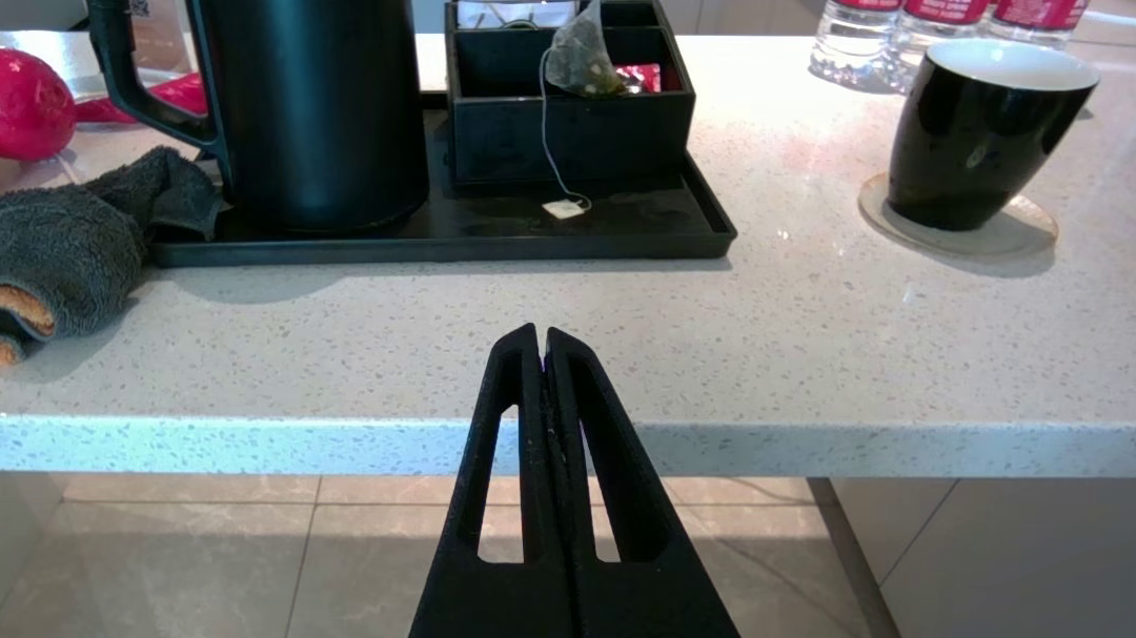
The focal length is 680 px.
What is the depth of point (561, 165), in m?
0.48
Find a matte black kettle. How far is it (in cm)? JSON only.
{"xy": [315, 109], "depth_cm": 38.5}
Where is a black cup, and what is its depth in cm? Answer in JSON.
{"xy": [982, 132], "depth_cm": 40.3}
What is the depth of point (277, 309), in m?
0.38
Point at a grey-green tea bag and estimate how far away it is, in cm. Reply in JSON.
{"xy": [583, 57], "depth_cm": 43.4}
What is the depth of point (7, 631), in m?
1.17
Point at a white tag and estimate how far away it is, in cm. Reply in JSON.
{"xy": [563, 207], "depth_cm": 46.0}
